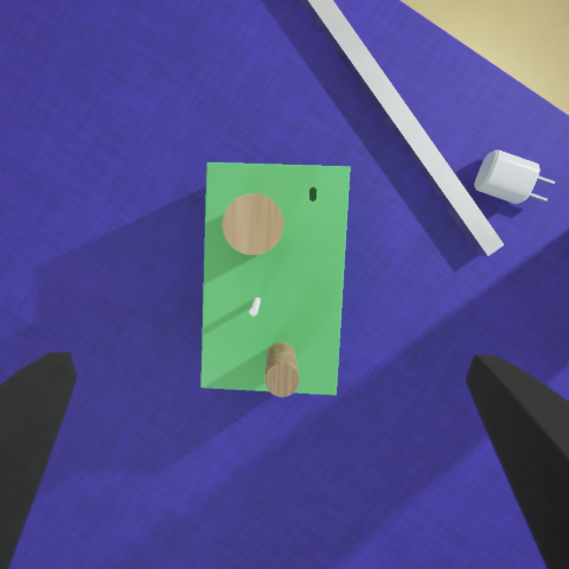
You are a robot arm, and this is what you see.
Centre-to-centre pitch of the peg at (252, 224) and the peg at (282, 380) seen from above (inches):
3.2 inches
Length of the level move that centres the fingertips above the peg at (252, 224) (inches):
1.6 inches
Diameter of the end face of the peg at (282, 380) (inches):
0.7 inches
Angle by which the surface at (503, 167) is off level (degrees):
1 degree
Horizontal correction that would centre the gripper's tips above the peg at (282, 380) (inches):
1.6 inches
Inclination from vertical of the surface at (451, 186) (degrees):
90 degrees
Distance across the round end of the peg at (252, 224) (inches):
1.2 inches
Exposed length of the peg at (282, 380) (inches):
1.8 inches
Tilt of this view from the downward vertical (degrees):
6 degrees
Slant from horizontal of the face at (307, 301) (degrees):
0 degrees
